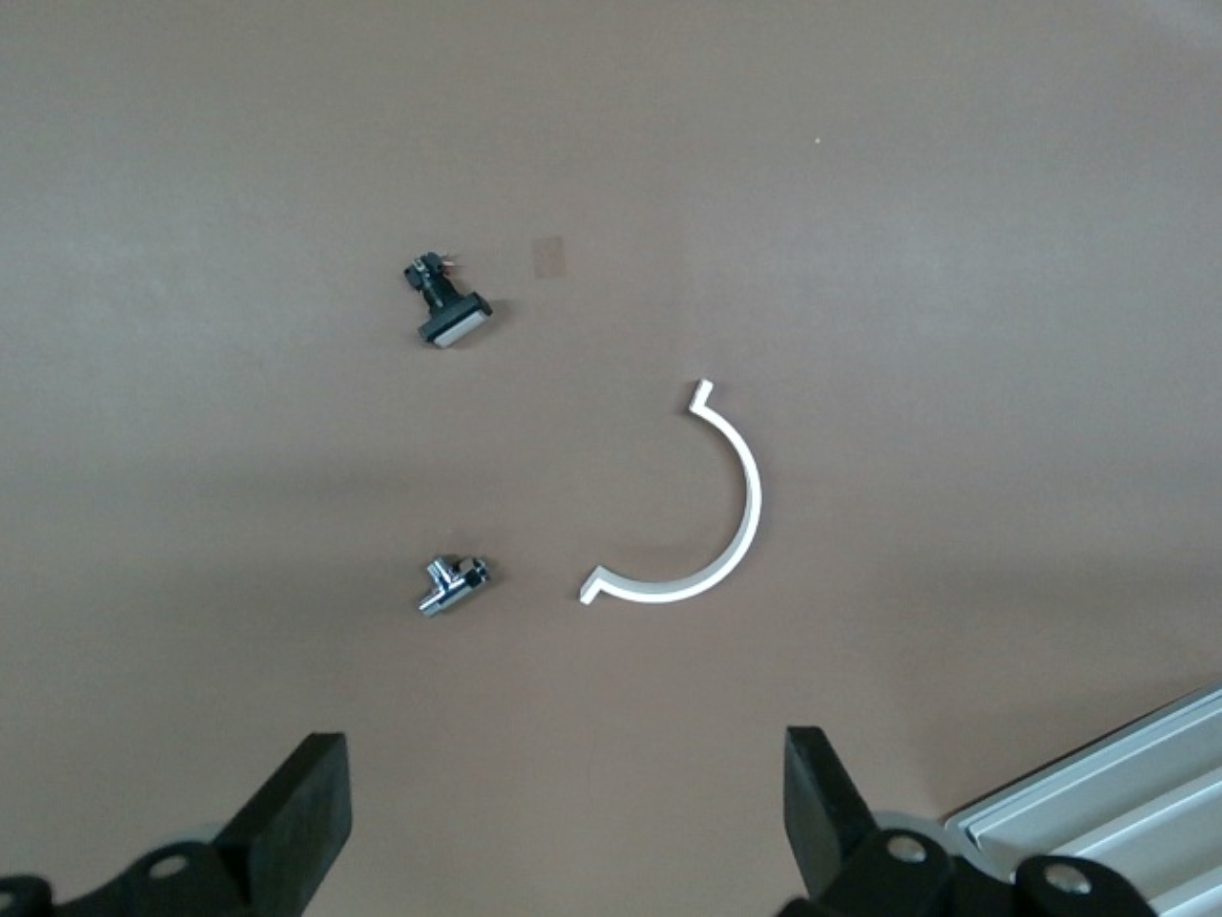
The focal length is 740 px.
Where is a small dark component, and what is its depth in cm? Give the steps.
Location: (455, 314)
Edge pixels: (405, 270), (467, 332)
Size in the image = sqrt((467 - 405)**2 + (332 - 270)**2) = 88 px
Actual size ~ 6.6 cm
Distance from the camera = focal length * actual size / size in the image = 740 * 6.6 / 88 = 55.5 cm
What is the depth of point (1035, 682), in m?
0.60
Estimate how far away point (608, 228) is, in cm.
55.3
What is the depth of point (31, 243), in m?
0.55
